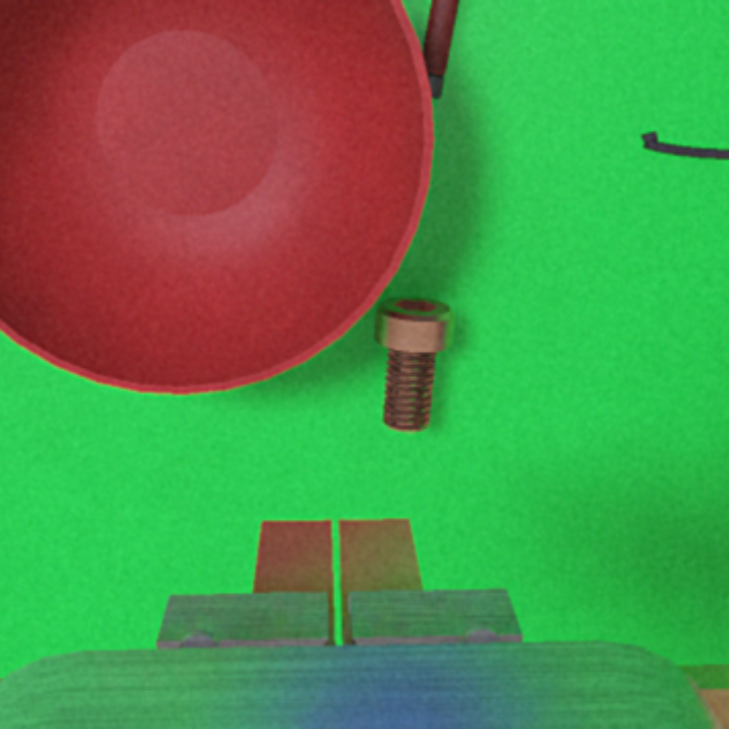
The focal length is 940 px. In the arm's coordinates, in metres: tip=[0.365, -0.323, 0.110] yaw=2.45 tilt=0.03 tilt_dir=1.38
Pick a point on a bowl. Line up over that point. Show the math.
Bowl: at (165, 175)
Spot straight below the gripper: (318, 274)
Offset right in the picture ≈ -0.057 m
Offset up in the picture ≈ 0.033 m
Picture right, in the arm's axes = (cos(yaw), sin(yaw)) = (cos(2.45), sin(2.45)) = (-0.770, 0.638)
Picture up, in the arm's axes = (-sin(yaw), cos(yaw)) = (-0.638, -0.770)
Move = offset right × picture right + offset up × picture up = -0.057 × (-0.770, 0.638) + 0.033 × (-0.638, -0.770) = (0.023, -0.062) m
New position = tip + move = (0.365, -0.323) + (0.023, -0.062) = (0.388, -0.385) m
Length of the move = √(0.023² + (-0.062)²) = 0.066 m
Lined up already (within 0.02 m)? 0.066 ≥ 0.02, so no
